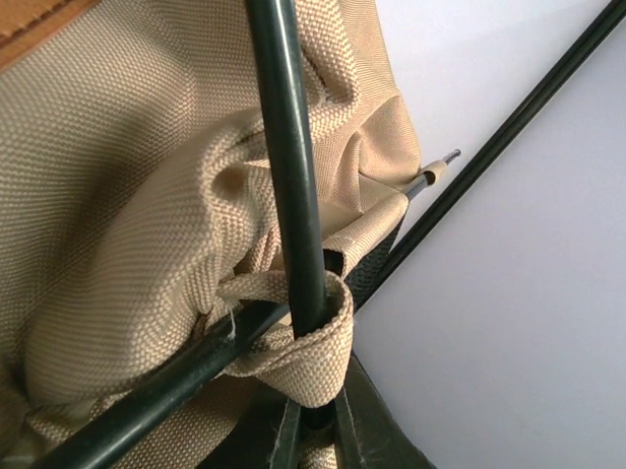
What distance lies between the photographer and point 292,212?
0.245 ft

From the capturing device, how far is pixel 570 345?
681 millimetres

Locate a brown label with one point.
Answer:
[28, 32]

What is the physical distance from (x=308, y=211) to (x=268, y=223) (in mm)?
16

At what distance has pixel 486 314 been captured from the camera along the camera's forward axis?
80.0 cm

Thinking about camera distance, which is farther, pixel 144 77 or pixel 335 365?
pixel 144 77

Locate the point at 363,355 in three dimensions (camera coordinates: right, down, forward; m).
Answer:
(0.124, 0.300, 0.981)

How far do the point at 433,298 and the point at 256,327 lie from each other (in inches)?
34.12

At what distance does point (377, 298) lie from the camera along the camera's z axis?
1.001 meters

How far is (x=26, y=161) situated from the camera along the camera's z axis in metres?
0.085

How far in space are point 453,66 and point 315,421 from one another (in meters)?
0.734

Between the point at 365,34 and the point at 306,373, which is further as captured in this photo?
the point at 365,34

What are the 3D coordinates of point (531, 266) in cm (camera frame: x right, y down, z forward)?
(42.1, 6.2, 76.1)

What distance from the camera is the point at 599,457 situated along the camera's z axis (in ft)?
2.020

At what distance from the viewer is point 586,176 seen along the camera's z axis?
734 mm

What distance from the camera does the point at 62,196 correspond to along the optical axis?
0.092 metres

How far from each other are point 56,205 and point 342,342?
2.84 inches

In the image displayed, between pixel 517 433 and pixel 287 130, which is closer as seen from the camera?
pixel 287 130
